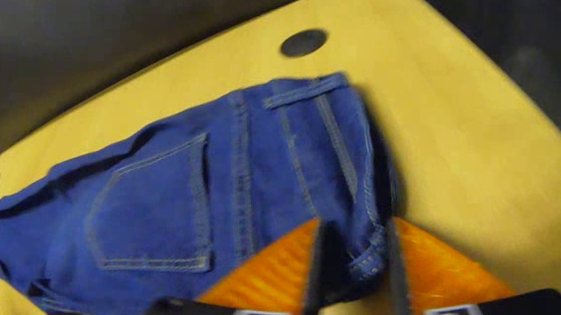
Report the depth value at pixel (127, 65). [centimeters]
The depth is 48.0 centimeters.
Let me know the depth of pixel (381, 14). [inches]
Depth: 11.8 inches.
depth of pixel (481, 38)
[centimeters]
Close to 50.2 centimeters.
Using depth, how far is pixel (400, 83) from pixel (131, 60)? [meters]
Approximately 0.444 meters.
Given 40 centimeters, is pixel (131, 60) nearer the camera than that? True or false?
False
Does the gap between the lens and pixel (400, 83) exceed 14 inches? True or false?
False
